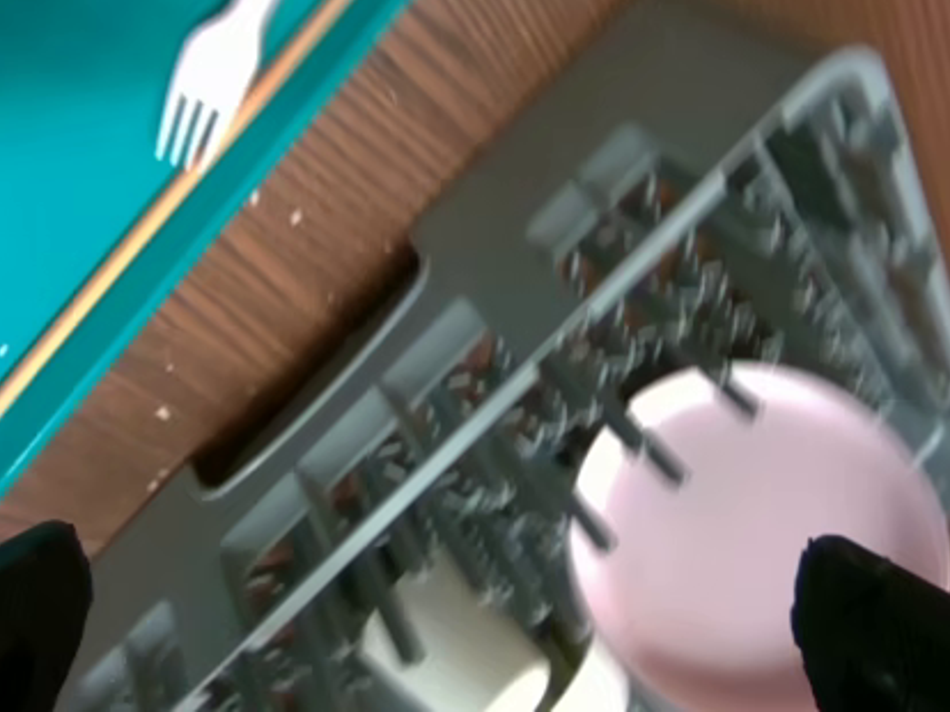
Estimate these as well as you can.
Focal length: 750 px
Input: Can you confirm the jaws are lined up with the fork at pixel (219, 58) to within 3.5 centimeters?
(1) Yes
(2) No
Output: 2
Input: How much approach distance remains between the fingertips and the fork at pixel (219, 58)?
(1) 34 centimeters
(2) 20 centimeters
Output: 2
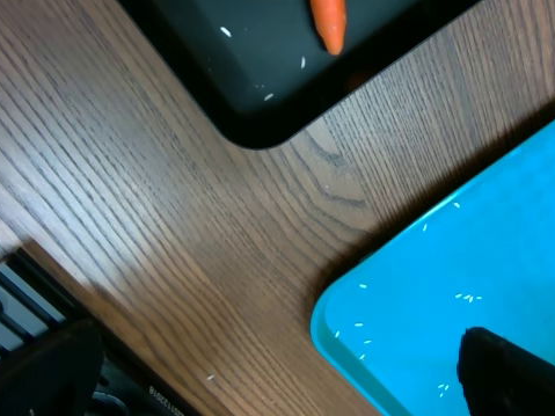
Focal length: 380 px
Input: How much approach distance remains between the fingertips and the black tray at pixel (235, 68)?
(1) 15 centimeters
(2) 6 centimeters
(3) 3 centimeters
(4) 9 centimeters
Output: 1
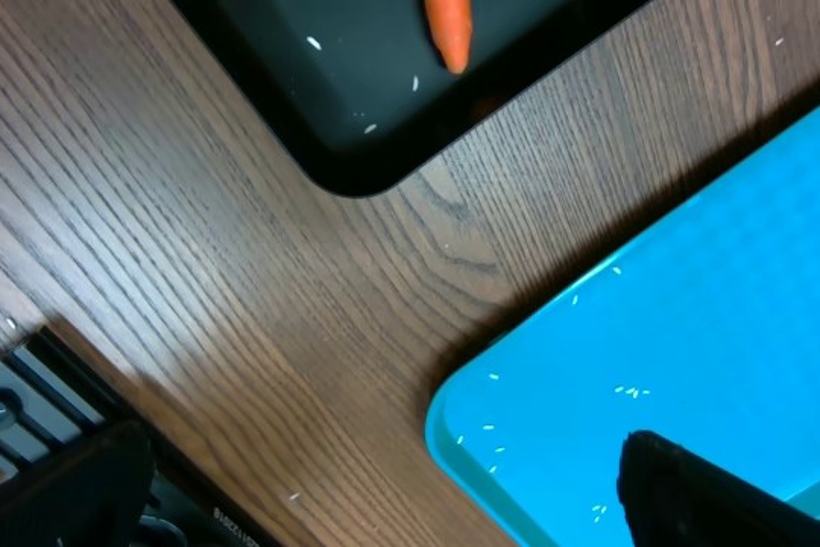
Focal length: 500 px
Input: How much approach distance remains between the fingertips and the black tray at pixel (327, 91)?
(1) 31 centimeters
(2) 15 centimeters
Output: 2
